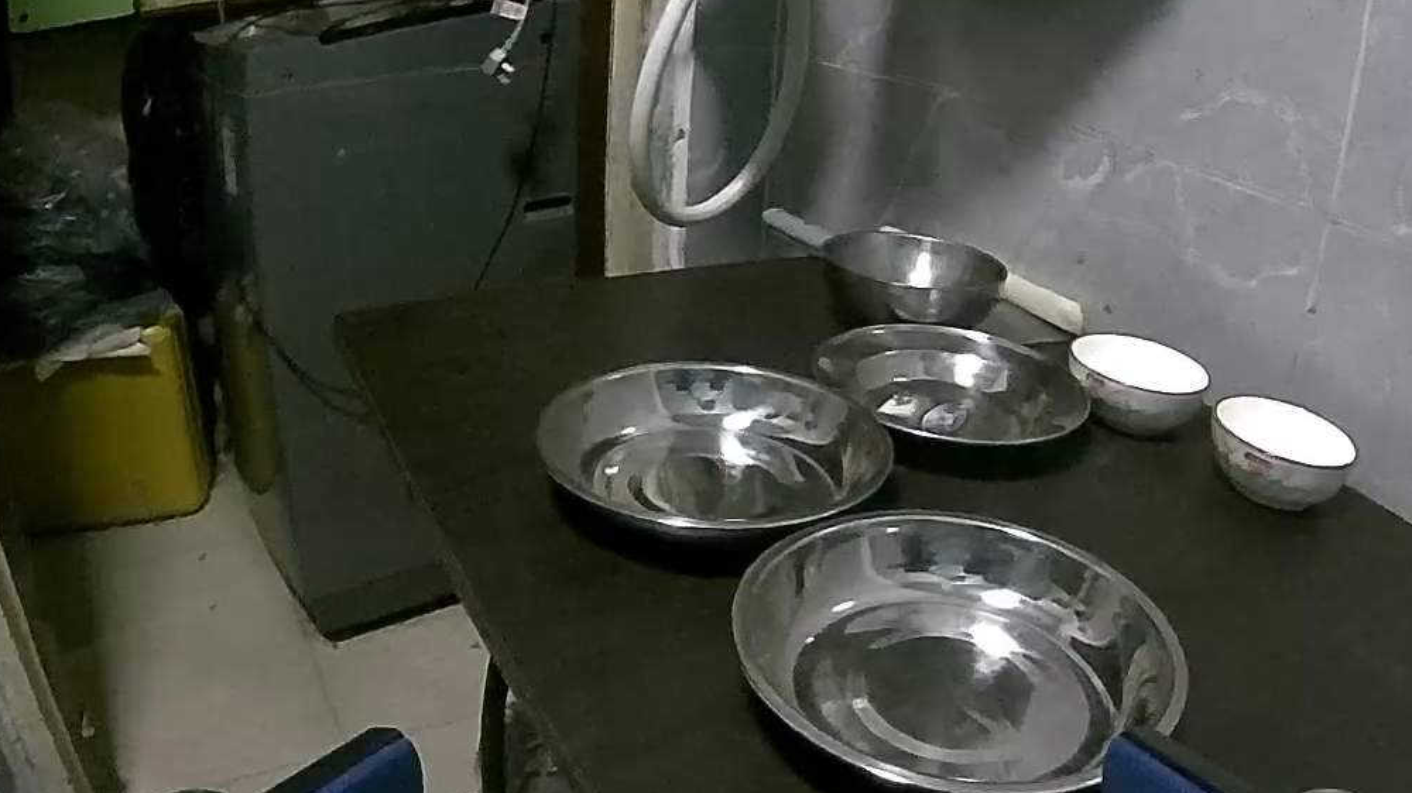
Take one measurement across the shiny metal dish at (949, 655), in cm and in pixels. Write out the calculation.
Actual span ≈ 16.9 cm
Edges: (732, 619), (1185, 694)
Span in pixels = √((1185 - 732)² + (694 - 619)²) = 459 px
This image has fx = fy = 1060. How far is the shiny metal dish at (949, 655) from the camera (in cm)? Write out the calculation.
Distance from the camera = focal length × actual span / span in pixels = 1060 × 16.9 / 459 = 39.0 cm
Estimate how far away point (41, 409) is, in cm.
151.0
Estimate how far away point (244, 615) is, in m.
1.569
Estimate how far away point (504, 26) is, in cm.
121.2
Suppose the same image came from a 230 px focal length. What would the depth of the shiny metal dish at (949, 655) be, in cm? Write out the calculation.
Distance from the camera = focal length × actual span / span in pixels = 230 × 16.9 / 459 = 8.5 cm
